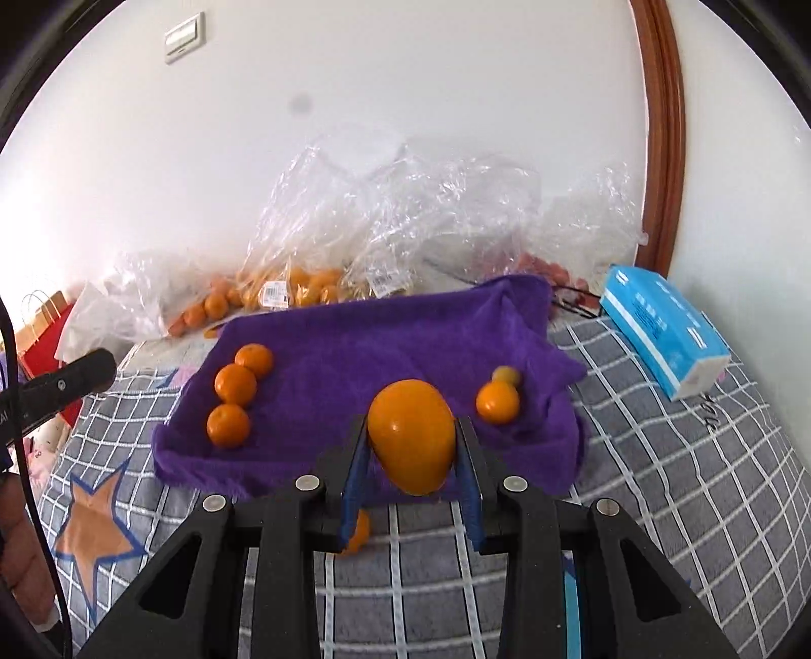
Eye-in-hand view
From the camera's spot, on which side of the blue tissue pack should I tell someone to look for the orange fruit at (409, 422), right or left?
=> left
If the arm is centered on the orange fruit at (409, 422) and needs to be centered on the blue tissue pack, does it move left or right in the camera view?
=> right
